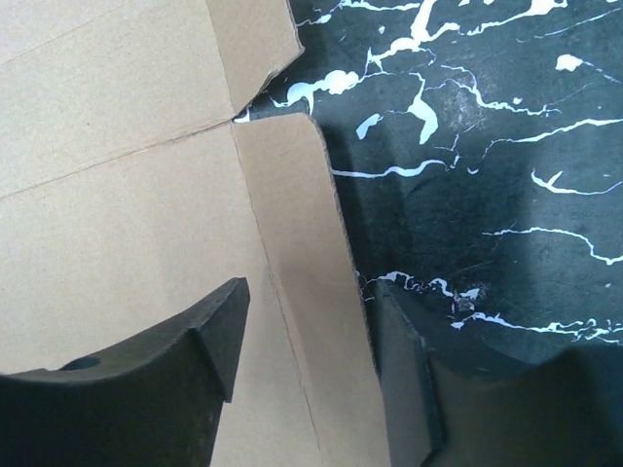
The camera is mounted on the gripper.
Need to know the nearer one: pixel (300, 338) or pixel (507, 338).
Answer: pixel (507, 338)
how far away is pixel (300, 356) from the camera in this shot
I need it in metres.
Answer: 0.182
i need the depth for pixel (110, 141)
I need it in metres.
Answer: 0.194
Figure out whether pixel (178, 369) or pixel (364, 423) is nearer the camera.
Answer: pixel (178, 369)
